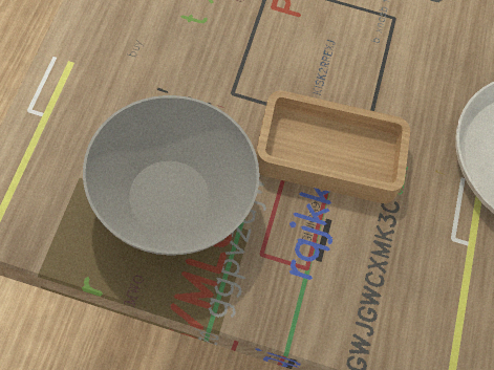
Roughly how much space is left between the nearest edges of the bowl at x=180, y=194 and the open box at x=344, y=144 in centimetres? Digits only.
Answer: 1.8
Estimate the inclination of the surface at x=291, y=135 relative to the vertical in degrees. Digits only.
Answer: 90
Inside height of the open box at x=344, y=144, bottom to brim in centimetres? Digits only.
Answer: 1.7
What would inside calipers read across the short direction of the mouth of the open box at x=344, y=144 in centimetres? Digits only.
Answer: 5.4
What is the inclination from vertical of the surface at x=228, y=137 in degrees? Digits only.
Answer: 29
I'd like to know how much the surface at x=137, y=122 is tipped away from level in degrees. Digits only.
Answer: 59
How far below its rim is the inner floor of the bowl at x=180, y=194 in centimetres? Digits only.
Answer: 4.4
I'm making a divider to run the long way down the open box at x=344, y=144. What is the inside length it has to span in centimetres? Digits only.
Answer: 10.2
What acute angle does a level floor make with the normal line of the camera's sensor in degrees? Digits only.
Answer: 63
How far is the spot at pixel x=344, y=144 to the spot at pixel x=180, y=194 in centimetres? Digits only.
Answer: 13.8
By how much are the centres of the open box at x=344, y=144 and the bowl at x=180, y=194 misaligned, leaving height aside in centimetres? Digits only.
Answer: 13.4
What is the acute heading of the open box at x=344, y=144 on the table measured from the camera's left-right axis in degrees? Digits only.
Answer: 11
